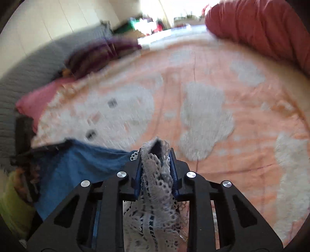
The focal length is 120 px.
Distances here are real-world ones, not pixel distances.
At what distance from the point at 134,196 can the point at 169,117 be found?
0.16 metres

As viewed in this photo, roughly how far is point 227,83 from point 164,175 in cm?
23.0

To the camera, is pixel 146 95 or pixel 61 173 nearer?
pixel 61 173

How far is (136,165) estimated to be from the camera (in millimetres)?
90

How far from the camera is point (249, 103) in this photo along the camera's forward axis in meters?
0.16

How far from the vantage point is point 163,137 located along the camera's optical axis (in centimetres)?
17.9

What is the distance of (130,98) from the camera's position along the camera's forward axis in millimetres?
301

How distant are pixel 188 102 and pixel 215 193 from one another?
17.6 cm

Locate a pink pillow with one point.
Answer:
(36,101)

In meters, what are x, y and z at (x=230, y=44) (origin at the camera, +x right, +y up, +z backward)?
(0.336, 0.348, -0.360)

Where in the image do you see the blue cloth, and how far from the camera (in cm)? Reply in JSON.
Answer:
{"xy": [87, 165], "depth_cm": 17.7}

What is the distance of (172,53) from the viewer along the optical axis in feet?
1.48

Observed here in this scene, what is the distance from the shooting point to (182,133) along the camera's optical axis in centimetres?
17.1

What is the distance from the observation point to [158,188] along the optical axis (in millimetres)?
83

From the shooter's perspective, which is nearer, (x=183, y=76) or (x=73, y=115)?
(x=183, y=76)

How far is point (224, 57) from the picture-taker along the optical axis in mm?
302

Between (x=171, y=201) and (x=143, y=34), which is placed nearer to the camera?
(x=171, y=201)

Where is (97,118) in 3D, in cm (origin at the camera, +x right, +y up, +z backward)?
(-14.9, 1.4, -28.9)

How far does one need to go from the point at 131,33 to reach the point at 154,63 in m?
1.53
